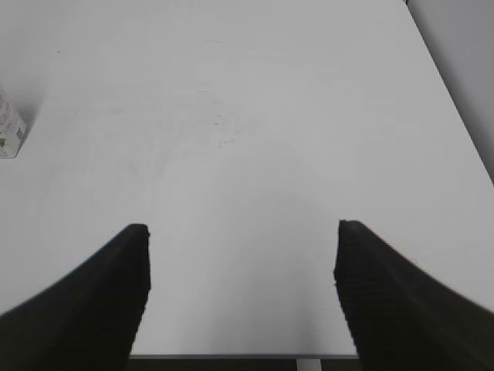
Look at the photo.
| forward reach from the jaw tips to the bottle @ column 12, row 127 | 31.9cm |
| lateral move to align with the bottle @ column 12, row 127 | 25.5cm to the left |
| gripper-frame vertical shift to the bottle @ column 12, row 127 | 5.9cm down |
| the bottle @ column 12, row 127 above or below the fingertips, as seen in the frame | above |
